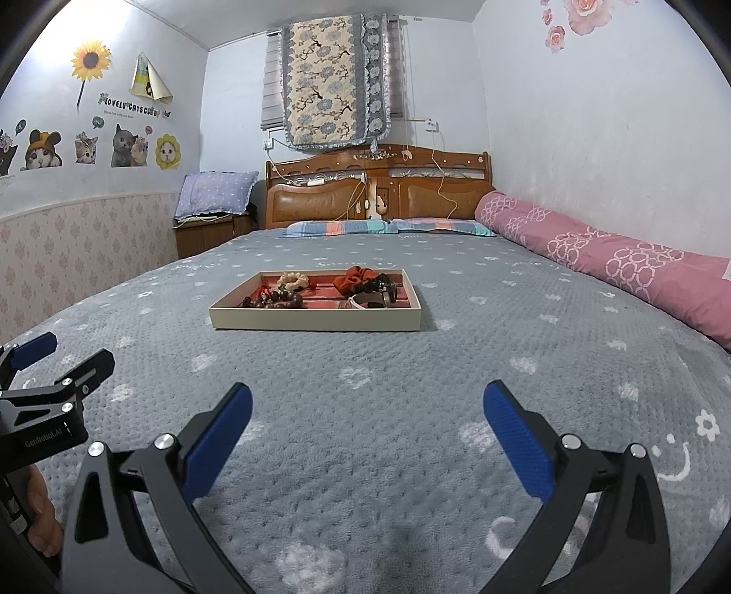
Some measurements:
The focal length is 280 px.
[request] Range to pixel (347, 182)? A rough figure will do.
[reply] Close to 198 cm.
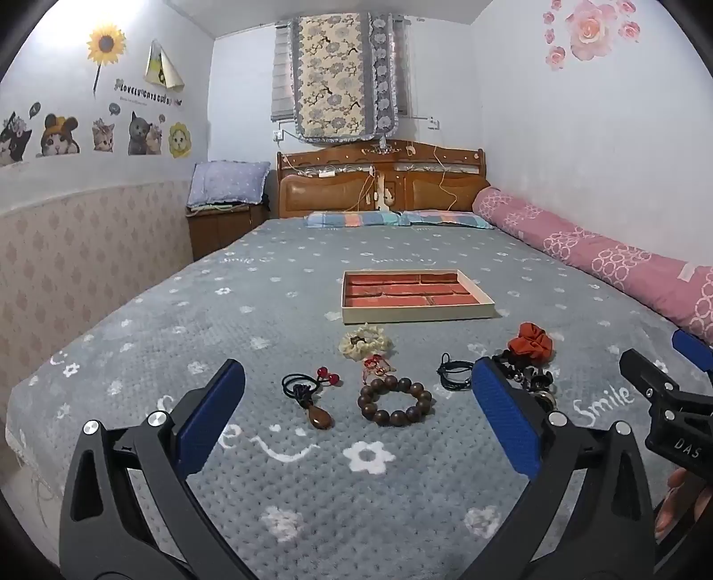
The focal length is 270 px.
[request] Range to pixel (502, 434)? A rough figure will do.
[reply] Close to 8 cm.
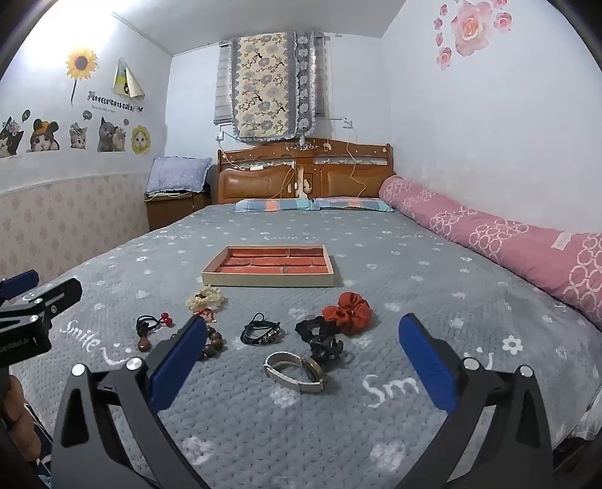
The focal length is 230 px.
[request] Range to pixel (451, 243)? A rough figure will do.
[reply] Close to 87 cm.
